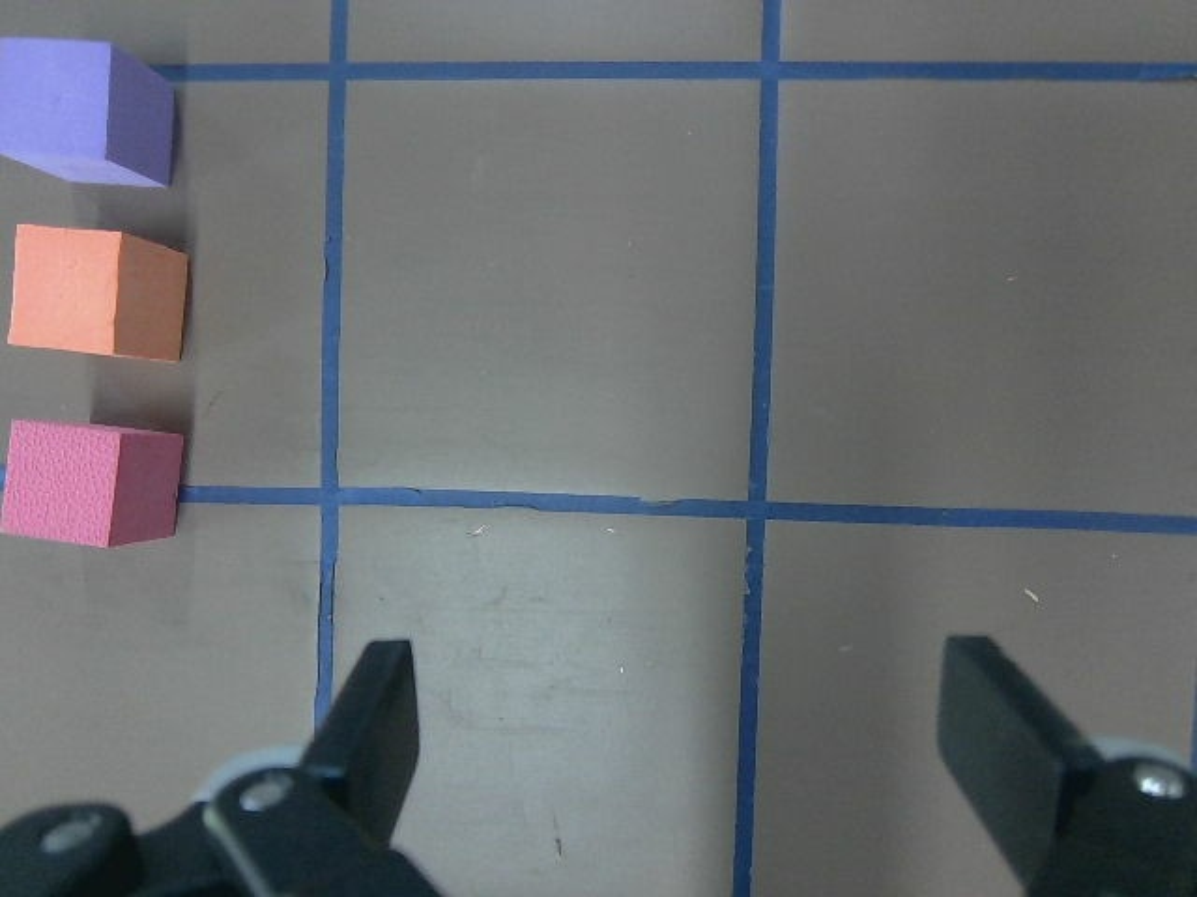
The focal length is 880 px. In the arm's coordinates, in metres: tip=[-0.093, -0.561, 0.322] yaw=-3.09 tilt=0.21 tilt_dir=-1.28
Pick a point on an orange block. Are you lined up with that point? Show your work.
Orange block: pixel (94, 290)
Where the gripper would land: (679, 515)
Error right in the image ≈ -0.291 m
Error up in the image ≈ 0.120 m
Image right, in the arm's axes = (cos(yaw), sin(yaw)) = (cos(-3.09), sin(-3.09)) = (-0.999, -0.052)
Image up, in the arm's axes = (-sin(yaw), cos(yaw)) = (0.052, -0.999)
Move = error right · image right + error up · image up = -0.291 · (-0.999, -0.052) + 0.120 · (0.052, -0.999) = (0.297, -0.105) m
New position = tip + move = (-0.093, -0.561) + (0.297, -0.105) = (0.204, -0.666) m
Length of the move = √(0.297² + (-0.105)²) = 0.315 m
Lined up (within 0.02 m)? 0.315 ≥ 0.02, so no
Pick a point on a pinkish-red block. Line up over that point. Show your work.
Pinkish-red block: pixel (85, 484)
Where the gripper would land: (679, 515)
Error right in the image ≈ -0.299 m
Error up in the image ≈ 0.022 m
Image right, in the arm's axes = (cos(yaw), sin(yaw)) = (cos(-3.09), sin(-3.09)) = (-0.999, -0.052)
Image up, in the arm's axes = (-sin(yaw), cos(yaw)) = (0.052, -0.999)
Move = error right · image right + error up · image up = -0.299 · (-0.999, -0.052) + 0.022 · (0.052, -0.999) = (0.300, -0.006) m
New position = tip + move = (-0.093, -0.561) + (0.300, -0.006) = (0.207, -0.567) m
Length of the move = √(0.300² + (-0.006)²) = 0.300 m
Already lined up (within 0.02 m)? 0.300 ≥ 0.02, so no
